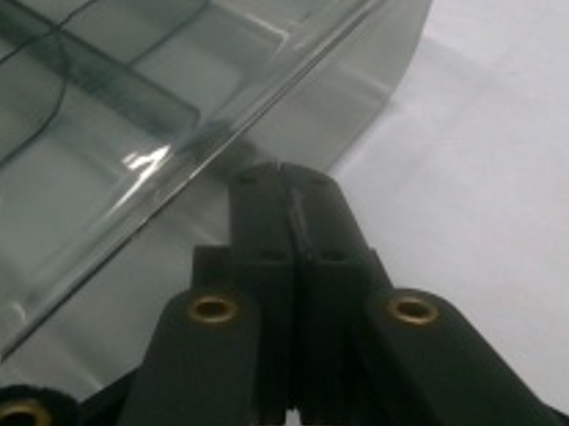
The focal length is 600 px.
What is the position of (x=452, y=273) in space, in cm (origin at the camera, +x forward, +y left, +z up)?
(13.1, -3.5, -1.3)

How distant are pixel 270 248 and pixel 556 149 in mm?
101

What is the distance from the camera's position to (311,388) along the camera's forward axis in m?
0.082

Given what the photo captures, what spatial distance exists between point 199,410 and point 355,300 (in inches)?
1.16

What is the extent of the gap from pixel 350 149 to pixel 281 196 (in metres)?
0.055

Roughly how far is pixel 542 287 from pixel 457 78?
0.063 m

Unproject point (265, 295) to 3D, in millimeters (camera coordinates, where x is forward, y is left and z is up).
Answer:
(81, 3, -11)

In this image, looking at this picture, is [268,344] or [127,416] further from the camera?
[268,344]

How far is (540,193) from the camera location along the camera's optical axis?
14.6 centimetres

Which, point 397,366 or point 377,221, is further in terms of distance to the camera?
point 377,221

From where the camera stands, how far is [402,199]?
0.464 feet

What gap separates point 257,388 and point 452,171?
0.097m

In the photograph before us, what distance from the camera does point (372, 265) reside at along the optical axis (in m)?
0.083

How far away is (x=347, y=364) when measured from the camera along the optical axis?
3.14 inches

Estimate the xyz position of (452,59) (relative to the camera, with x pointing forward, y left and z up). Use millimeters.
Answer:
(171, -47, 43)

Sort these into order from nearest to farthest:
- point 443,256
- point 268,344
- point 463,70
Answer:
1. point 268,344
2. point 443,256
3. point 463,70

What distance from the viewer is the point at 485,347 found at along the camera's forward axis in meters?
0.068

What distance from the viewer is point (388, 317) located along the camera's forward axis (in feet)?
0.237

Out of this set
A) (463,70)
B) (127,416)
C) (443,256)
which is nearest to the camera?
(127,416)

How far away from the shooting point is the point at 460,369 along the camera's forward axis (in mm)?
64

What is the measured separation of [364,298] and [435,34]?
0.120 metres

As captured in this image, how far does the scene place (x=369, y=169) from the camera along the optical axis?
0.478ft
